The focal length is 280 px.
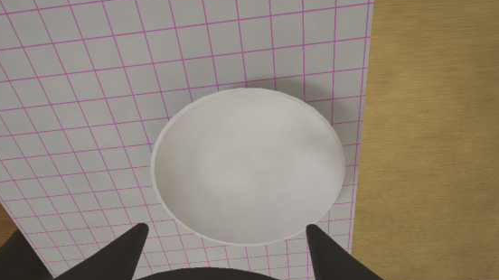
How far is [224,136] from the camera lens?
240 mm

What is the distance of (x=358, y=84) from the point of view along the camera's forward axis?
22.3cm

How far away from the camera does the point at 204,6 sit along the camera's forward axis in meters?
0.193

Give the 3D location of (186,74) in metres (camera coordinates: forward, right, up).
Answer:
(0.216, -0.051, 0.052)

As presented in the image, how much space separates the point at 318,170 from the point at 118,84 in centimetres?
18.4

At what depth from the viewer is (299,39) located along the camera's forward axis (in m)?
0.206

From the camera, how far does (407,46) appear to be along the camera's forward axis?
0.689ft

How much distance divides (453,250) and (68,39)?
1.449ft

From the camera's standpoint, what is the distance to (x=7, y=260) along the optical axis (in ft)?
1.266

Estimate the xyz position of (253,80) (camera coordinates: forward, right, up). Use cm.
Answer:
(22.0, 0.3, 4.8)

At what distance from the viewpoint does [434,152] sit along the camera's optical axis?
25.8 cm

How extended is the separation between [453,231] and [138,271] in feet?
1.195

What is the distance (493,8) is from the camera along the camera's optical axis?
19.8 cm

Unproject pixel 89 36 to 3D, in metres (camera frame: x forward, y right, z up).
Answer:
(0.201, -0.118, 0.077)

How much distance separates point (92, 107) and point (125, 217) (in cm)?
12.4

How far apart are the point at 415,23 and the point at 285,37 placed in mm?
95

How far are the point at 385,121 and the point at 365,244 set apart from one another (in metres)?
0.157

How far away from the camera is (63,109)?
0.229m
